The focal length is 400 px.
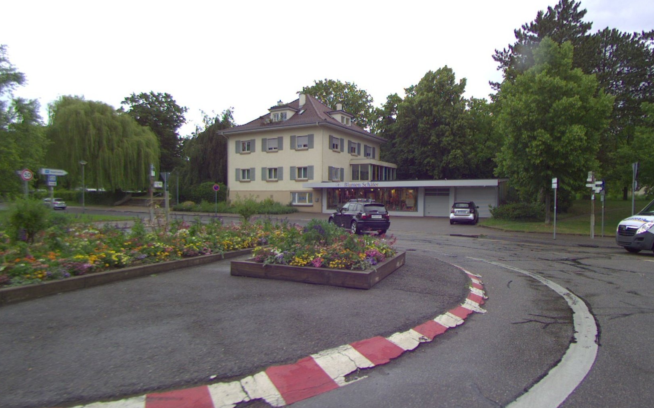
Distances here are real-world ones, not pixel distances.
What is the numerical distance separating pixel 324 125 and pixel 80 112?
3430 cm

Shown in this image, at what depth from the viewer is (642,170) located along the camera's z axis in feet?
70.9

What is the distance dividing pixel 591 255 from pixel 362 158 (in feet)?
111

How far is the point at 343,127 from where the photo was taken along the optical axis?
4391cm

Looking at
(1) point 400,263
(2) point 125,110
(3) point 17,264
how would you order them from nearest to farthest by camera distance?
(3) point 17,264, (1) point 400,263, (2) point 125,110

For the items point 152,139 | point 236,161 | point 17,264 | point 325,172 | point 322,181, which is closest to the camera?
point 17,264

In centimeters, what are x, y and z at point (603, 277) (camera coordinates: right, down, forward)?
(585, 149, 803)

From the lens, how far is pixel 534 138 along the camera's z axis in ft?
67.1

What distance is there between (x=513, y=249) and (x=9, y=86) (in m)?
43.7

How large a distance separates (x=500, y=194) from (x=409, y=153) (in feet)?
53.9

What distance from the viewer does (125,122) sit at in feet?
194

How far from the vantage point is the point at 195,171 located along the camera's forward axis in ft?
165

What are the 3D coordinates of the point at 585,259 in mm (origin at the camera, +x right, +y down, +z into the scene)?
(7293, 1522, 10720)

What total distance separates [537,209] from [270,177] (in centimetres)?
2745

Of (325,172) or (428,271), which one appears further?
(325,172)

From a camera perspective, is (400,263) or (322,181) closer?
(400,263)

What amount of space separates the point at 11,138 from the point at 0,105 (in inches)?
121

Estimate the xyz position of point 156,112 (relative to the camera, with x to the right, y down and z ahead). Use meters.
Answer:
(-31.19, -16.28, 74.83)

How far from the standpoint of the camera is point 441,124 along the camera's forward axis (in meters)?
46.9

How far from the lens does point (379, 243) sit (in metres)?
7.60

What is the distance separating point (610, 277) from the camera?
793 cm

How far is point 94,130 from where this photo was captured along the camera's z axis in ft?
181

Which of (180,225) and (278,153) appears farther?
(278,153)
